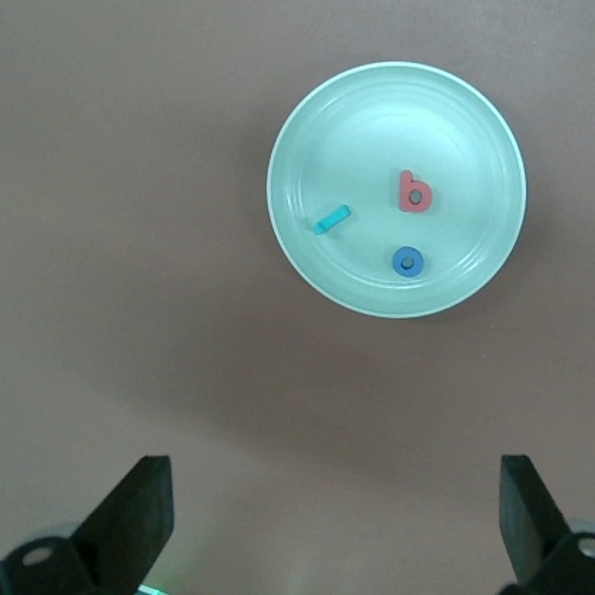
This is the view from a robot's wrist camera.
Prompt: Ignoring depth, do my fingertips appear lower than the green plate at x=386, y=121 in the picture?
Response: Yes.

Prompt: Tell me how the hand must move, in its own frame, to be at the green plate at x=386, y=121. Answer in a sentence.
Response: The move that takes the tool tip to the green plate at x=386, y=121, in its own frame, is 2.0 centimetres to the right, 14.3 centimetres up and 27.7 centimetres forward.

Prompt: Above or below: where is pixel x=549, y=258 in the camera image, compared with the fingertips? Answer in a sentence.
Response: In the camera image, pixel x=549, y=258 is above the fingertips.

